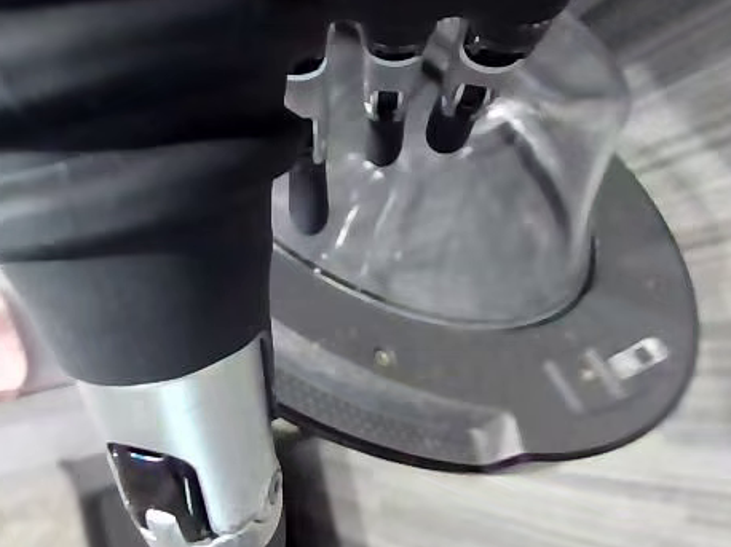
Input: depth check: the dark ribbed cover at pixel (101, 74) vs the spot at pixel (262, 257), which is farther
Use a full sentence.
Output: Ranking the dark ribbed cover at pixel (101, 74) and the spot at pixel (262, 257) by depth, the farther comes out as the spot at pixel (262, 257).
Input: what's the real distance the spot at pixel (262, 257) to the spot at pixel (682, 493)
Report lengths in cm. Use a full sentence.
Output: The segment joining the spot at pixel (262, 257) and the spot at pixel (682, 493) has a length of 69.8 cm.
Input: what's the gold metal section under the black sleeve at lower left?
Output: it's silver, not gold
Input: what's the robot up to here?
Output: unclear, maybe reaching over a clear domed part
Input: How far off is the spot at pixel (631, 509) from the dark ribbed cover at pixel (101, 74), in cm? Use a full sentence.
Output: distance from the dark ribbed cover at pixel (101, 74) to the spot at pixel (631, 509) is roughly 76.6 cm
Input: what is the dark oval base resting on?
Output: The dark oval base looks to be on the grey, streaky floor.
